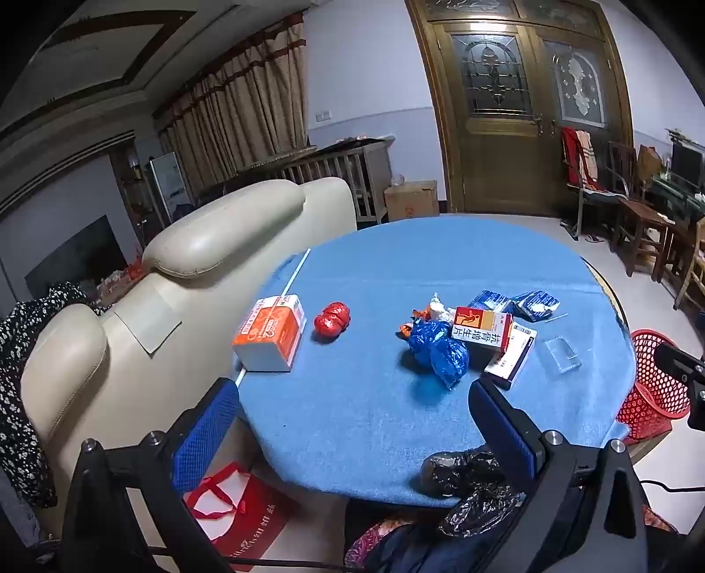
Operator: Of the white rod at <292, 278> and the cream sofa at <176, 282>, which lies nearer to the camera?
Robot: cream sofa
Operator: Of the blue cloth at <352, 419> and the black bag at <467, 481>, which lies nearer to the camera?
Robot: black bag
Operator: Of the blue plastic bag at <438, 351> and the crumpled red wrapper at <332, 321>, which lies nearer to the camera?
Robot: blue plastic bag
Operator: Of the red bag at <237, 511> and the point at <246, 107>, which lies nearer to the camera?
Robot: red bag at <237, 511>
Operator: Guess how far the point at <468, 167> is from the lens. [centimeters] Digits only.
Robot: 227.1
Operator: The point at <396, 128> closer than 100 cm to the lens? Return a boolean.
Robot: False
